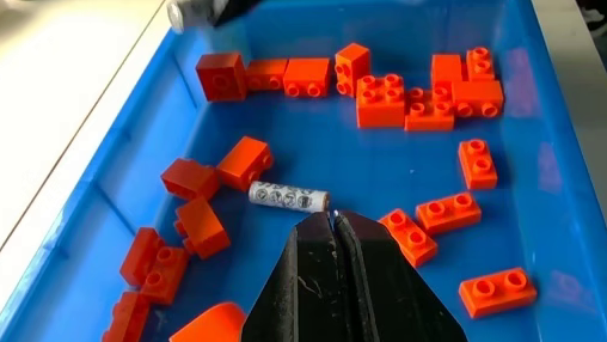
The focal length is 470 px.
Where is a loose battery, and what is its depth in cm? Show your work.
Location: (287, 197)
Edge pixels: (248, 191), (329, 204)
Span in the image = sqrt((329 - 248)^2 + (204 - 191)^2) = 82 px
Physical span ≈ 4.8 cm
Depth = focal length * physical span / span in the image = 470 * 4.8 / 82 = 27.5 cm
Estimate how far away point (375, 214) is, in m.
0.256
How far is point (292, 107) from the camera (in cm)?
32.6
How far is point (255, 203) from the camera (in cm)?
27.7
